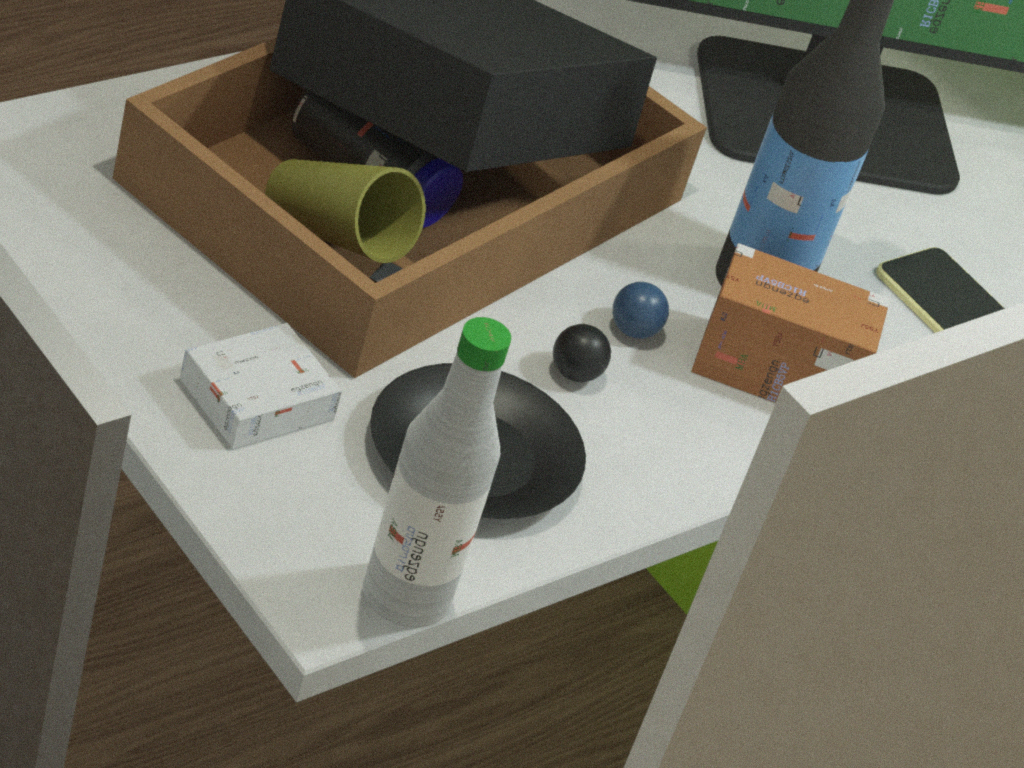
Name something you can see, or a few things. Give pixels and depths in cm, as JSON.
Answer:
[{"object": "monitor", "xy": [910, 95], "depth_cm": 226.8}, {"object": "ball", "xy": [640, 310], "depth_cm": 192.0}]

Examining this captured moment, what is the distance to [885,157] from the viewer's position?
2.188 m

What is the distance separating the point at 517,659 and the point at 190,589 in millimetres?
371

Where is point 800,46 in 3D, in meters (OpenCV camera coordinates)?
(0.256, -0.300, 2.303)

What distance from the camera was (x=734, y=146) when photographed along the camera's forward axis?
2.147 metres

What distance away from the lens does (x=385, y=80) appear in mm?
1892

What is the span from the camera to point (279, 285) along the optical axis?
6.096 feet

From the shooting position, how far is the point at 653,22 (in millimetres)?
2275

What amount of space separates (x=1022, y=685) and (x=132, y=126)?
2.521ft

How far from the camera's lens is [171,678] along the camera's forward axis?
2753mm

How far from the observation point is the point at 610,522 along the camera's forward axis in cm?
179.6

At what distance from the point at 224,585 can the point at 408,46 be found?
17.11 inches

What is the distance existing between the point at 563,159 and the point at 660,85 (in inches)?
6.35

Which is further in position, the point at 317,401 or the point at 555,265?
the point at 555,265

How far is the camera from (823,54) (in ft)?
6.188

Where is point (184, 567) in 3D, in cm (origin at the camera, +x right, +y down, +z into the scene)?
(-36.3, 20.3, 287.4)

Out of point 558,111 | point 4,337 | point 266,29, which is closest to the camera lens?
point 4,337

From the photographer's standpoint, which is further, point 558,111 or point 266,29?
point 266,29
